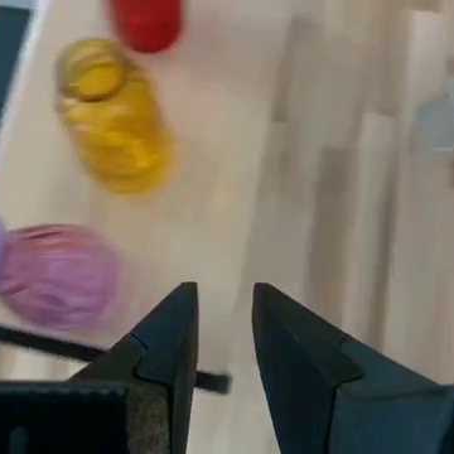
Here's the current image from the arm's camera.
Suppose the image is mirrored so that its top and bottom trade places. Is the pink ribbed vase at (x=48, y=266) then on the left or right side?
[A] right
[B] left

B

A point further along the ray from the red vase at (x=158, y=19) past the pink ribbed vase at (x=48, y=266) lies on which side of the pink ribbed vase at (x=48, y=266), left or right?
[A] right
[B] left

B

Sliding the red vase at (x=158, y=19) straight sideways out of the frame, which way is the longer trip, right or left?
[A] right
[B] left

A

